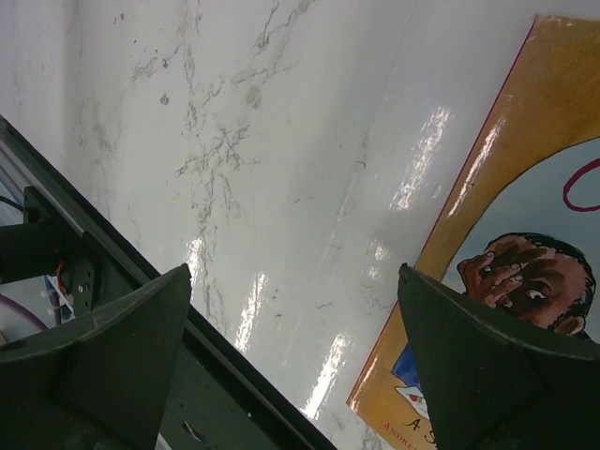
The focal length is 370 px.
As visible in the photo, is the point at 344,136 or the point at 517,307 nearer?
the point at 517,307

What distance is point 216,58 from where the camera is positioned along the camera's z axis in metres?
0.232

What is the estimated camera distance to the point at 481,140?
0.144 metres

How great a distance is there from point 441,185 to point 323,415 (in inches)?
6.09

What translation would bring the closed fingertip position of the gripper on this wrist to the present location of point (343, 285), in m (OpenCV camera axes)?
(0.026, 0.012, 0.049)

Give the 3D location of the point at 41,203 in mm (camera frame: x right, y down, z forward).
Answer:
(-312, -27, 442)

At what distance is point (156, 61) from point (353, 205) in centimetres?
19.5

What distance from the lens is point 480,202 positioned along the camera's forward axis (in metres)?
0.146

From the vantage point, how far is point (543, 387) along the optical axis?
6.2cm

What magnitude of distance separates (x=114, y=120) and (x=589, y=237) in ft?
1.125

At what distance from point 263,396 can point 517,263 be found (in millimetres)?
192

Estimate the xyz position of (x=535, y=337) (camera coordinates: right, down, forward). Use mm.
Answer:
(50, 24, 76)

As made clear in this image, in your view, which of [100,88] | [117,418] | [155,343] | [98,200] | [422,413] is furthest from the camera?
[98,200]

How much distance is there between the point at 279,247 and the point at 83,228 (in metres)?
0.284

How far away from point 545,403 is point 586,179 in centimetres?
9.6

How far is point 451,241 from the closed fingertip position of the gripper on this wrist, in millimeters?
69

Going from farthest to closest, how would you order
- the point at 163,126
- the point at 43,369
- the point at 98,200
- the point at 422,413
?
1. the point at 98,200
2. the point at 163,126
3. the point at 422,413
4. the point at 43,369

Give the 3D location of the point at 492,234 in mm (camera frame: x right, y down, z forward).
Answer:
(78, 4, 145)

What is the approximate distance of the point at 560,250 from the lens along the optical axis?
0.131 m

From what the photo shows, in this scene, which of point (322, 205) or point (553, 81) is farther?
point (322, 205)

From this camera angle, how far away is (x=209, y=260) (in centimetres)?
26.8

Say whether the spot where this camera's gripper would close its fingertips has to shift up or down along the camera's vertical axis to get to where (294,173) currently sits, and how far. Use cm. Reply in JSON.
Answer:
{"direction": "up", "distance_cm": 5.0}

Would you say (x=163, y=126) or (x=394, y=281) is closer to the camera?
(x=394, y=281)

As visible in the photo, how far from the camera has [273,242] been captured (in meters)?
0.225

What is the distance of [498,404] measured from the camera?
0.077 meters

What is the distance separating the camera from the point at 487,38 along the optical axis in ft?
0.457

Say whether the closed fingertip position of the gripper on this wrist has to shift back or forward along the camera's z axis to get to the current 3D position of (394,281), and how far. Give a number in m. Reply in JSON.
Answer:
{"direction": "forward", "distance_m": 0.030}
